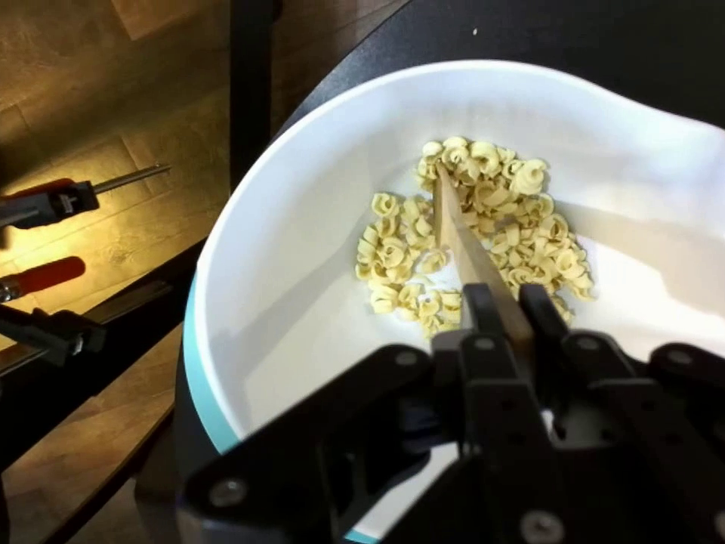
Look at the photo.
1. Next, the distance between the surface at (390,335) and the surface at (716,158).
~25.5 centimetres
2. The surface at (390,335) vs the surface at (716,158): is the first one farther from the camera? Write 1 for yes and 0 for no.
1
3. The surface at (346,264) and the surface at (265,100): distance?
~87.5 centimetres
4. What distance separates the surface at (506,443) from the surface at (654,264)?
~26.5 centimetres
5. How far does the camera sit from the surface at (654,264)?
~30.6 centimetres
